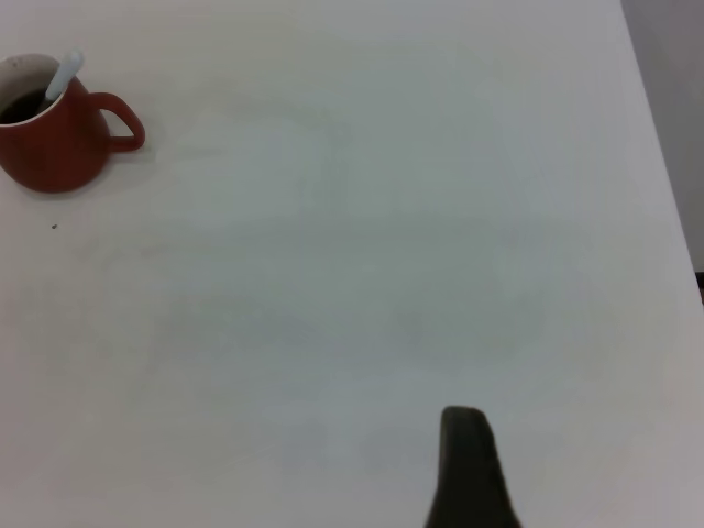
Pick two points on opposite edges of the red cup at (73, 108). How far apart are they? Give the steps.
Real size ≈ 11.6 cm
Edge pixels: (73, 53), (73, 189)
Size in the image = 189 - 53 = 136 px
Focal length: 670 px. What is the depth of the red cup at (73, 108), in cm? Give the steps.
Distance from the camera = focal length × real size / size in the image = 670 × 11.6 / 136 = 57.1 cm
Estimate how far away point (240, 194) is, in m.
0.586
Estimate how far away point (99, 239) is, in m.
0.565
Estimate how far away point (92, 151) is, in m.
0.577
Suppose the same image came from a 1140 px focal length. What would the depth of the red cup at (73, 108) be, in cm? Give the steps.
Distance from the camera = focal length × real size / size in the image = 1140 × 11.6 / 136 = 97.2 cm
